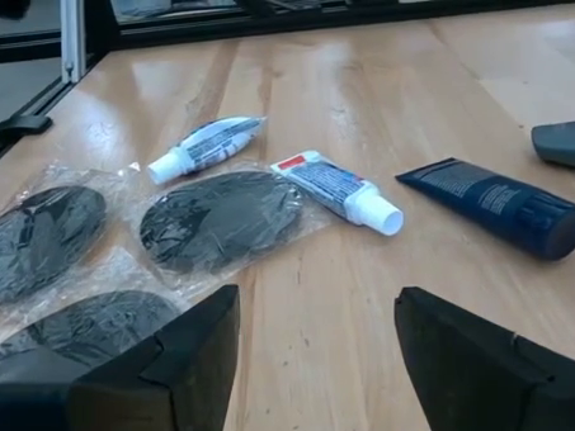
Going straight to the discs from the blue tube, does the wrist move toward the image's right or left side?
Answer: Left.
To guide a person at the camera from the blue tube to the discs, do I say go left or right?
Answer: Left.
